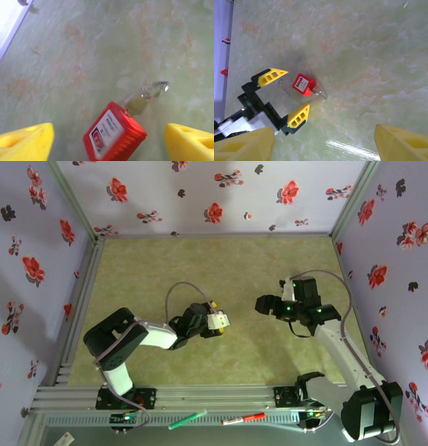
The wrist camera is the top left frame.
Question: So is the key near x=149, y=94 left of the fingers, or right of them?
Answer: right

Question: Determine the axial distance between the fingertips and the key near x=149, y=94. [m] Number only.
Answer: 0.033

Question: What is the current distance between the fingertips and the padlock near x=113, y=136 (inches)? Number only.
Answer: 0.5

